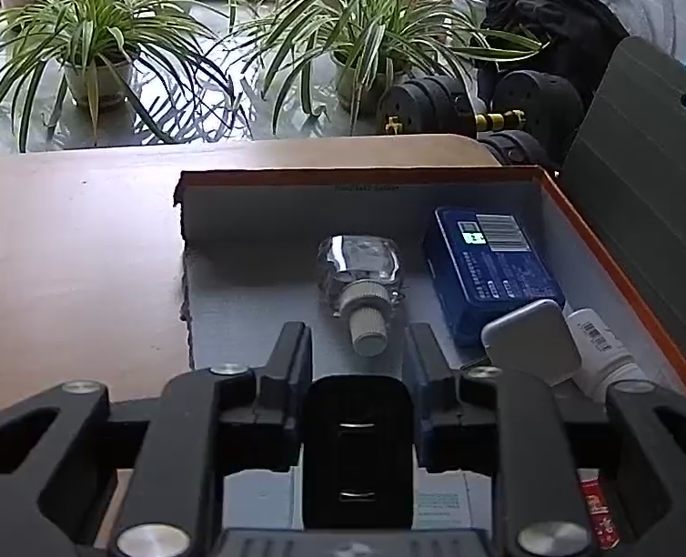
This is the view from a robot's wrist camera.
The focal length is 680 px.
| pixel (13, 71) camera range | 1033 mm |
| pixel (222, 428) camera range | 101 mm |
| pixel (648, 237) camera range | 832 mm |
